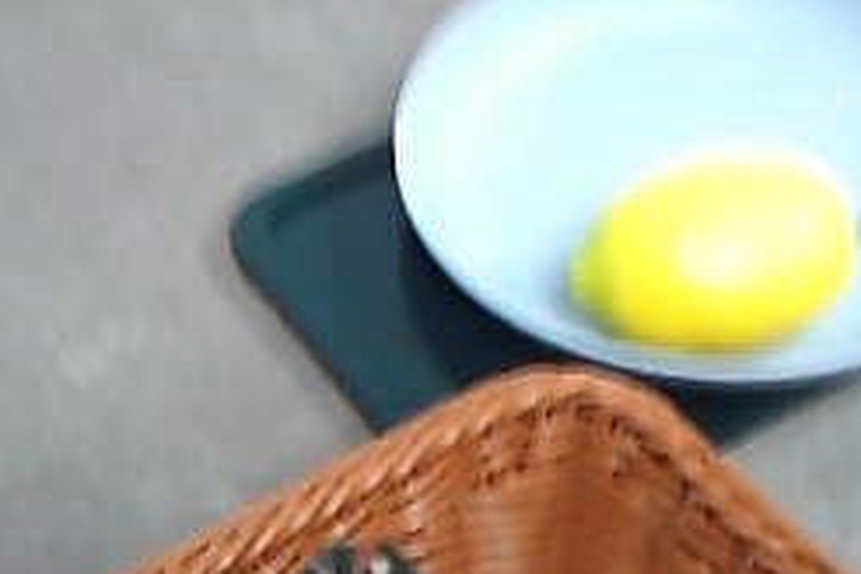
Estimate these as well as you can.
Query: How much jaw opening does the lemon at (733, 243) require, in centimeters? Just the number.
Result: 8
